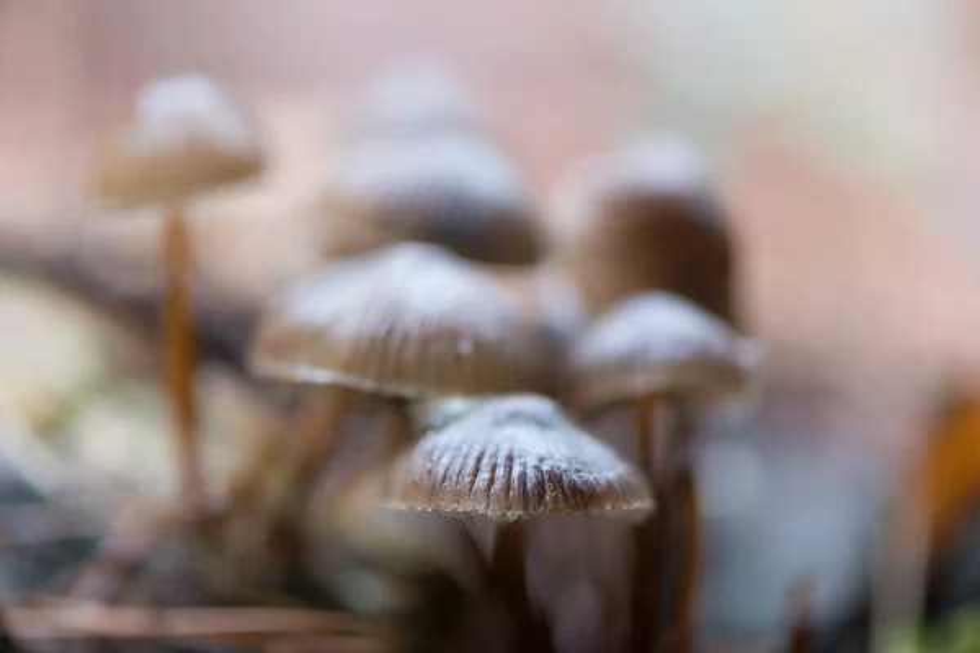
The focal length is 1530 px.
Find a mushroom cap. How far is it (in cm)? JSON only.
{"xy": [402, 328], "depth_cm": 15.2}
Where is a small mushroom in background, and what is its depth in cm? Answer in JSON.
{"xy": [170, 177], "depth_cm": 15.9}
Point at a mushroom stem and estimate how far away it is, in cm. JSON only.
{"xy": [182, 355], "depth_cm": 17.5}
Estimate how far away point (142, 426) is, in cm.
20.3
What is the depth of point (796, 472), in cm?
23.3
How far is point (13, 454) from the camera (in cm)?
19.2
